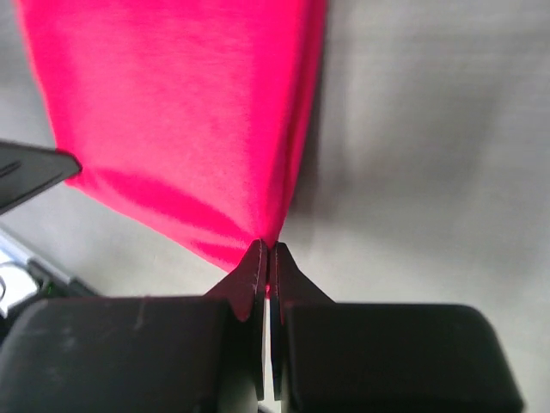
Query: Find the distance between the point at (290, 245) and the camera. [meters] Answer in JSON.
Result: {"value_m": 0.181}
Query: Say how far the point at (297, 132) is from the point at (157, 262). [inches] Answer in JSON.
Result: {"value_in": 7.8}
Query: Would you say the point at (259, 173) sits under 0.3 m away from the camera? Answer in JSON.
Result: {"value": true}
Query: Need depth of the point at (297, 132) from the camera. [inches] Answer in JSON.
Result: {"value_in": 5.5}
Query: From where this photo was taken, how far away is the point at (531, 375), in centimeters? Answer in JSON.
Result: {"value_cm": 13.3}
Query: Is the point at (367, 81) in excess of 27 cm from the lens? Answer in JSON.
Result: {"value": false}
